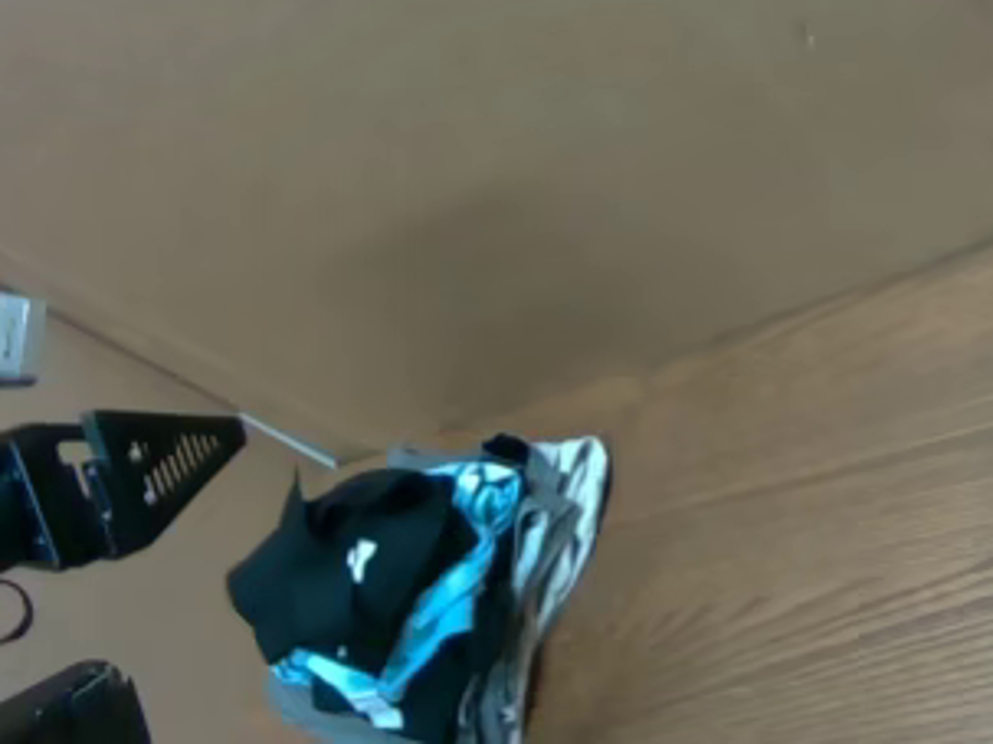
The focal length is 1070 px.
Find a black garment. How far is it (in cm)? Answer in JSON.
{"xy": [362, 548], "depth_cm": 81.7}
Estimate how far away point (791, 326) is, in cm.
91.7
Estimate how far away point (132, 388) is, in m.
1.097
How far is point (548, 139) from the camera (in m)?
0.782
